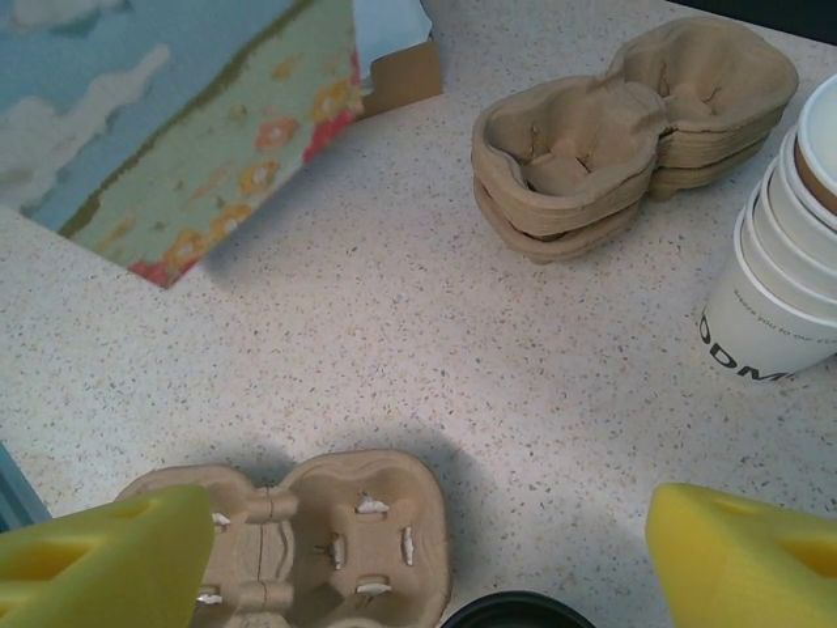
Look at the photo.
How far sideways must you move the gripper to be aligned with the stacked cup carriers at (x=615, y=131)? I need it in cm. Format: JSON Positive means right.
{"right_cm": 12.3}

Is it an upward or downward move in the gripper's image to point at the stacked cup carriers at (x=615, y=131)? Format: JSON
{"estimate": "up"}

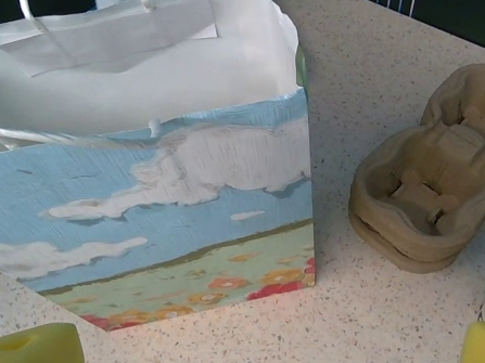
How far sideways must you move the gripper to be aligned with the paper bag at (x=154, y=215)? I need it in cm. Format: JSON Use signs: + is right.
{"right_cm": -6.5}

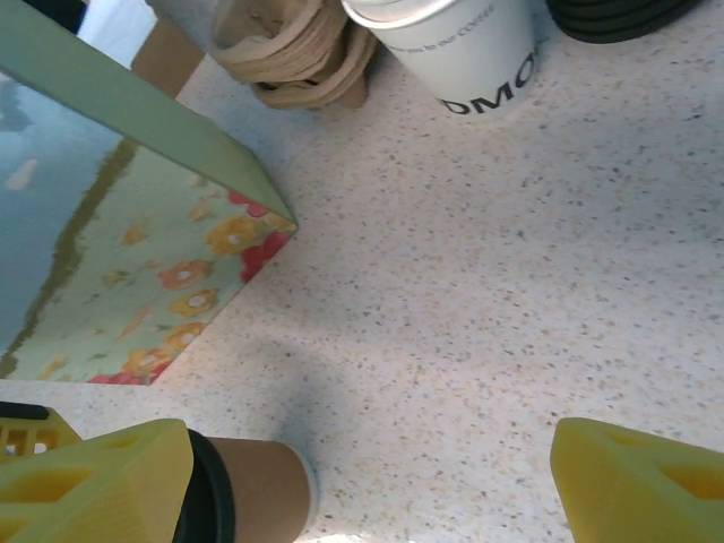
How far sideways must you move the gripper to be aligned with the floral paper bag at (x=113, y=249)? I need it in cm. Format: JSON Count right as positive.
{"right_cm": -15.9}

